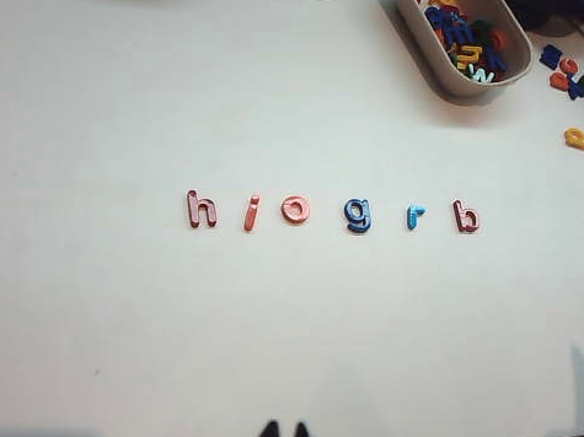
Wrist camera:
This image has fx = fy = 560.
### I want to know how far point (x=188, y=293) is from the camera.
Around 440 mm.

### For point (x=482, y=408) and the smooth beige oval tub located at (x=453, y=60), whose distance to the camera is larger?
The smooth beige oval tub located at (x=453, y=60) is more distant.

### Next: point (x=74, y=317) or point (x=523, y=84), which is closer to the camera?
The nearer one is point (x=74, y=317).

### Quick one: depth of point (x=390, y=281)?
The depth is 488 mm.

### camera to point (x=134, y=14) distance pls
Its depth is about 546 mm.

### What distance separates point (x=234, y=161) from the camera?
That's 502 mm.

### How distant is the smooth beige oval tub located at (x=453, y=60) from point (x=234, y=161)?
approx 278 mm

